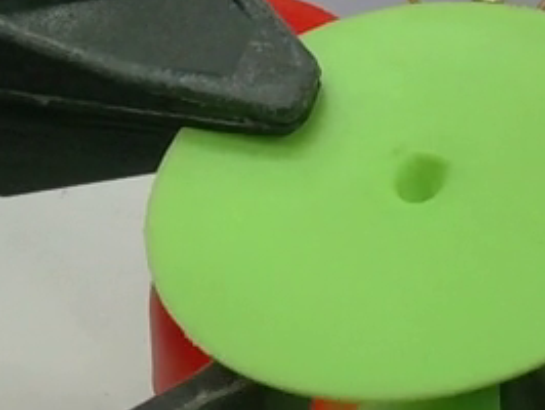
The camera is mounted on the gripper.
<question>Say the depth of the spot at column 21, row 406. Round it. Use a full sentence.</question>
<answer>The distance between the camera and the spot at column 21, row 406 comes out to 23in.</answer>
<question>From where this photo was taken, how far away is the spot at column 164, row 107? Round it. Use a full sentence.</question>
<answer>The camera sees the spot at column 164, row 107 at a depth of 5in.</answer>
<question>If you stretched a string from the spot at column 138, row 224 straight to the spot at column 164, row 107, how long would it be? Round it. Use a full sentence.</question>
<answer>A string stretched from the spot at column 138, row 224 to the spot at column 164, row 107 would measure 24in.</answer>
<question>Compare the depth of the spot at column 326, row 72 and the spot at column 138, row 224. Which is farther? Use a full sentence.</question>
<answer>Comparing the spot at column 138, row 224 and the spot at column 326, row 72, the more distant object is the spot at column 138, row 224.</answer>
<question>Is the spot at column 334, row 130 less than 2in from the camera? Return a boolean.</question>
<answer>False</answer>
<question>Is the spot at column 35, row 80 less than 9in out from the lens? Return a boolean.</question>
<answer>True</answer>
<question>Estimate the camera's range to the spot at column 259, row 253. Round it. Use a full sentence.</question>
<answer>The camera sees the spot at column 259, row 253 at a depth of 4in.</answer>
